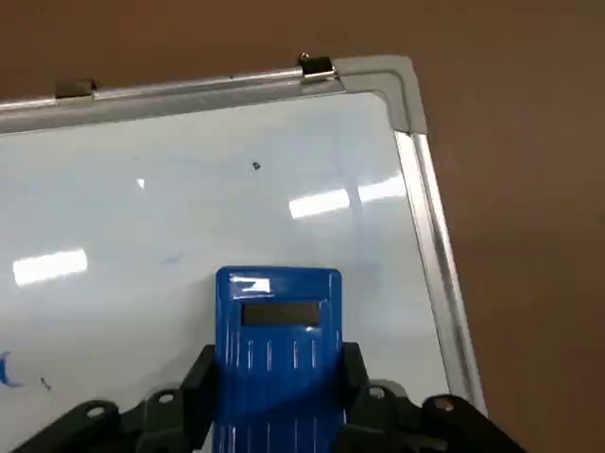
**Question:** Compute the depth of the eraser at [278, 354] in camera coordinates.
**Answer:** 138 millimetres.

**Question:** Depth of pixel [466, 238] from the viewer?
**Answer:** 210 millimetres.

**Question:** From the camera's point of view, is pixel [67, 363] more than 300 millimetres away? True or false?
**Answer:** False.

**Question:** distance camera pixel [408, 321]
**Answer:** 191 millimetres.

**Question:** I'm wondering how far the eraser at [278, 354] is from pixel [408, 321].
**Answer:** 84 millimetres.

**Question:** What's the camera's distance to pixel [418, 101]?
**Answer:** 199 millimetres.

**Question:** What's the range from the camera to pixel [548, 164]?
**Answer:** 223 millimetres.

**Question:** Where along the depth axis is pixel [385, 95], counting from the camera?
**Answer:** 199 millimetres.

